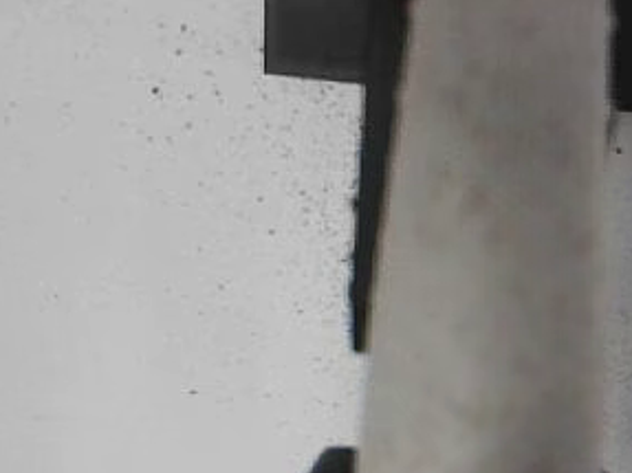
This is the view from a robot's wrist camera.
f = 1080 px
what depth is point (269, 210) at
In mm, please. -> 217 millimeters
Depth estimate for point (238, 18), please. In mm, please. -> 204 millimeters
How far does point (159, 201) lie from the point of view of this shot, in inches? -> 8.7 inches
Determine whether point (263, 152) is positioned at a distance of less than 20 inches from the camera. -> Yes
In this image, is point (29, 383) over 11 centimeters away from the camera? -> Yes
